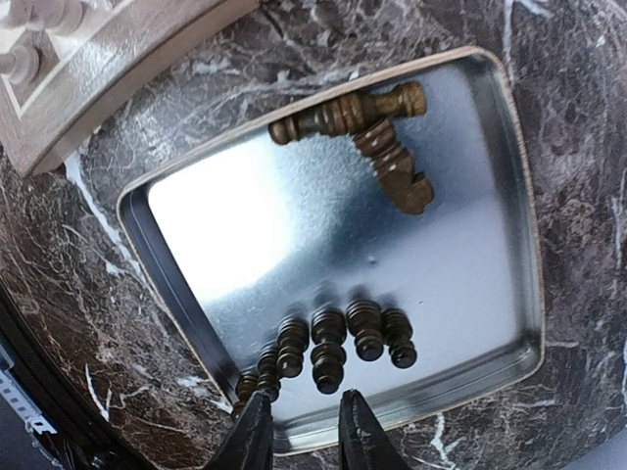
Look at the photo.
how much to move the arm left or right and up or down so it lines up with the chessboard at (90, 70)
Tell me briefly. I'd say 82 mm to the left and 101 mm up.
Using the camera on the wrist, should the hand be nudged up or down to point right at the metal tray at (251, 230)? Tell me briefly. Up, toward the metal tray.
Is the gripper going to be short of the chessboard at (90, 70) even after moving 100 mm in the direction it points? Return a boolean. False
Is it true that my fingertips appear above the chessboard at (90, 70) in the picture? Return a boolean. False.
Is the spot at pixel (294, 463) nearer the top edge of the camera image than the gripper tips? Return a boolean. False.
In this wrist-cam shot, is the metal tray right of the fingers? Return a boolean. False
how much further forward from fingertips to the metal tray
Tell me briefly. Close to 67 mm.
